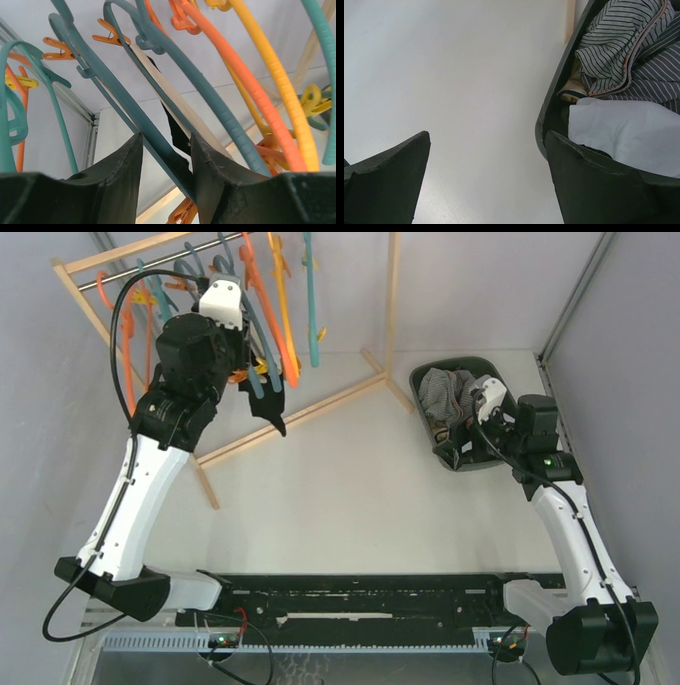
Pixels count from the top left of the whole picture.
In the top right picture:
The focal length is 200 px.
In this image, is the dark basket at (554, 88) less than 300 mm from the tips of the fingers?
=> Yes
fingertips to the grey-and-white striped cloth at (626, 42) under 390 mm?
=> Yes
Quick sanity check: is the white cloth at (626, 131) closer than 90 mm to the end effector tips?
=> No
